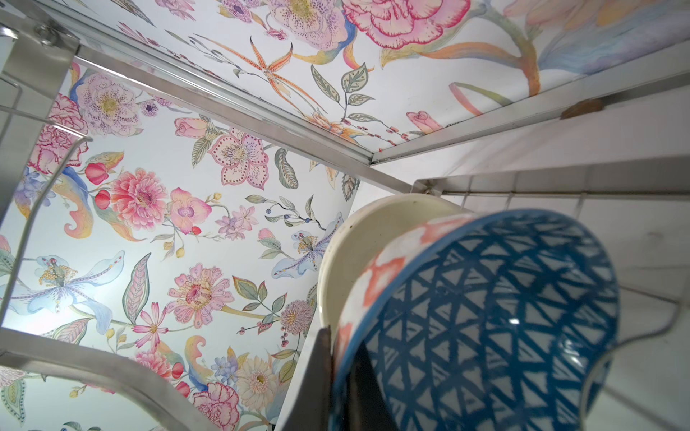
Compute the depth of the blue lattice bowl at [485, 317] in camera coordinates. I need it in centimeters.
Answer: 12.5 centimeters
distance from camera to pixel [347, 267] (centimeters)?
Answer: 13.5 centimeters
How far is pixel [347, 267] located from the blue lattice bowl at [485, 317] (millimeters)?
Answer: 76 millimeters
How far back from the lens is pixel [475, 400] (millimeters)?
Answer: 117 millimeters
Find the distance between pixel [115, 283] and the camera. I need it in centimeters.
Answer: 56.6 centimeters
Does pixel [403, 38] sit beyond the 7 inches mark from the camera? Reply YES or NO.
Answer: YES
